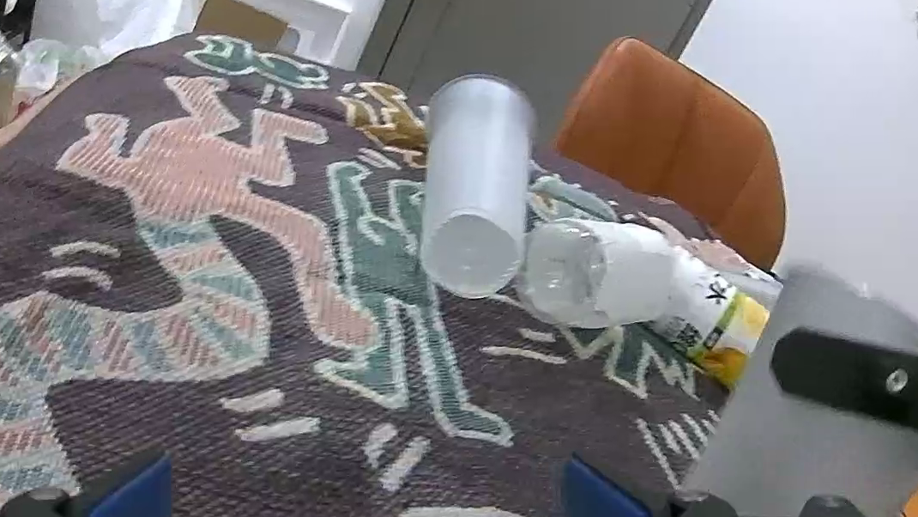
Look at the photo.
Input: What would you say the width of the frosted plastic cup located at <480, 123> is, in centimeters? Just the number.
Output: 5.8
Input: Camera distance of the frosted plastic cup located at <480, 123>, in centimeters? Just the number.
Output: 39.1
